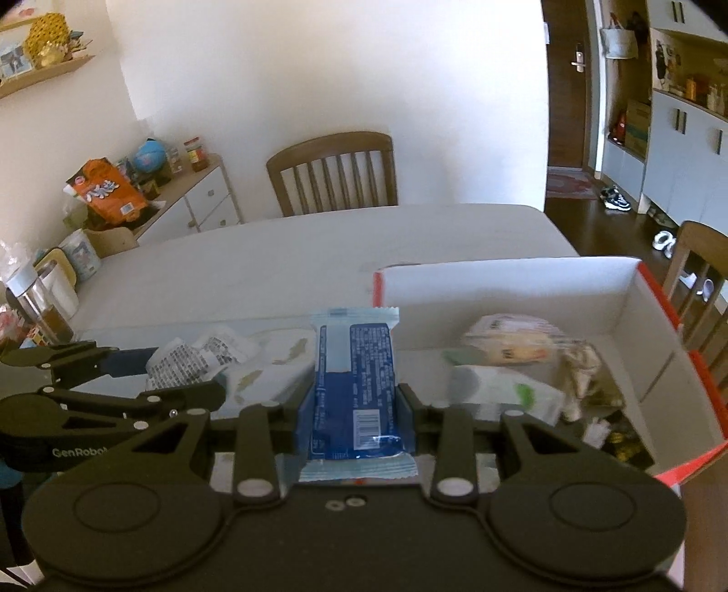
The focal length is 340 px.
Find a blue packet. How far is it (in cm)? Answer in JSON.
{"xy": [355, 424], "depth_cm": 13.0}
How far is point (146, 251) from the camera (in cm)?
73.6
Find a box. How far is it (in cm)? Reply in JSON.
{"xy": [605, 301], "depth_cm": 28.7}
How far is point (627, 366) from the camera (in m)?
0.28
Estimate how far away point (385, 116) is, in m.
1.05
